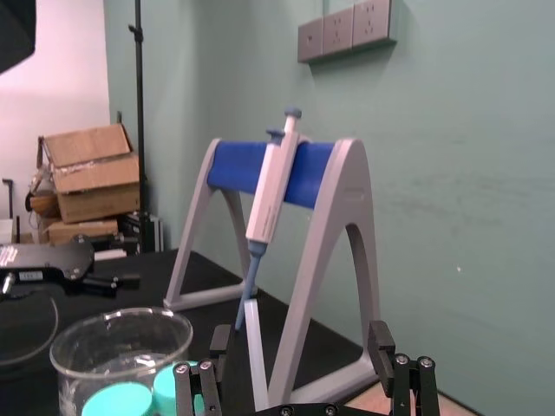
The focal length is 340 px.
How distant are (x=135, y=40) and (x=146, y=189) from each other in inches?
39.58

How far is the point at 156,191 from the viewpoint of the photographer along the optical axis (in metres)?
1.793

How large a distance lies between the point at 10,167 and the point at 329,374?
2556 mm

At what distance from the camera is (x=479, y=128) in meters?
0.586

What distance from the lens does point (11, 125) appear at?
6.989 feet

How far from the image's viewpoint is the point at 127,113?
211.3 cm

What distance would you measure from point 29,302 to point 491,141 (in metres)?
0.808

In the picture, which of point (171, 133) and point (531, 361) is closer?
point (531, 361)

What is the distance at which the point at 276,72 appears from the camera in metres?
0.979

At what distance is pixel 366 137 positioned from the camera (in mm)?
766

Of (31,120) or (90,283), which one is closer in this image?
(90,283)

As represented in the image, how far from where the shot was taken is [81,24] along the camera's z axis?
225.6cm

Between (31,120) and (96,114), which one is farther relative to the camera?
(96,114)

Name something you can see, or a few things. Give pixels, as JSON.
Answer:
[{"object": "stirring rod", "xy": [252, 346]}]

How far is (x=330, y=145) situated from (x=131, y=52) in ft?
6.776

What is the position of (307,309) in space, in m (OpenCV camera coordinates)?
(0.024, 0.088, 0.312)

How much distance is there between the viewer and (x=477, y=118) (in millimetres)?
587

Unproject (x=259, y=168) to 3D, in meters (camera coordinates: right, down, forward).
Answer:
(-0.027, -0.057, 0.431)
